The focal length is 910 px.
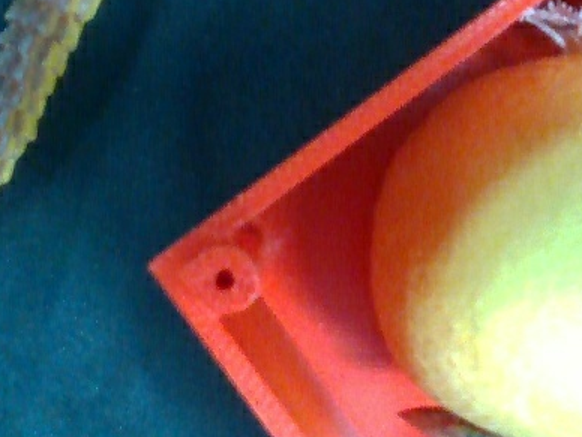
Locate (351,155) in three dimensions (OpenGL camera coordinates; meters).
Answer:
(0.013, 0.014, -0.196)

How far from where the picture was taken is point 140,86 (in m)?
0.195

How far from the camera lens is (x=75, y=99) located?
0.195 meters

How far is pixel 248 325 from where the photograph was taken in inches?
5.52

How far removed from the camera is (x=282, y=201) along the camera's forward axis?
19.6 centimetres

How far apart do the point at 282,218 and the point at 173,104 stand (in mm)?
34

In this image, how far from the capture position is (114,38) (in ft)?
0.638

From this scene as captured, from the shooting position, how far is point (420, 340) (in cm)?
14.9

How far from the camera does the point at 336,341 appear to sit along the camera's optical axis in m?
0.197

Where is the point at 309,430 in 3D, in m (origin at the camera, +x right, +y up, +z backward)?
(0.003, -0.029, -0.127)

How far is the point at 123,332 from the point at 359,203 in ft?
0.190

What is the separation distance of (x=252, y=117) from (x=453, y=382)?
76 millimetres

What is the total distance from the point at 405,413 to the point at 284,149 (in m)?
0.061

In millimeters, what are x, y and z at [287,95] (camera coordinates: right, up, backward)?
(-1, 27, -196)

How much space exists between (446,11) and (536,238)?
3.05 inches

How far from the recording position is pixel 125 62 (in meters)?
0.195

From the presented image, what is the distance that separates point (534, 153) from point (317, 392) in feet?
0.215

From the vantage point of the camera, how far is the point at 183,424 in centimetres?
19.8

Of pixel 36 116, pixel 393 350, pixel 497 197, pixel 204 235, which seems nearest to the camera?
pixel 204 235

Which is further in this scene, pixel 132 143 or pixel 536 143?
pixel 132 143

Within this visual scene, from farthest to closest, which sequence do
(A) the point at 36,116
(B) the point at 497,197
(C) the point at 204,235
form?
(A) the point at 36,116
(B) the point at 497,197
(C) the point at 204,235

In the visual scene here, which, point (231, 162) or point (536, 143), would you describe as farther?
point (231, 162)
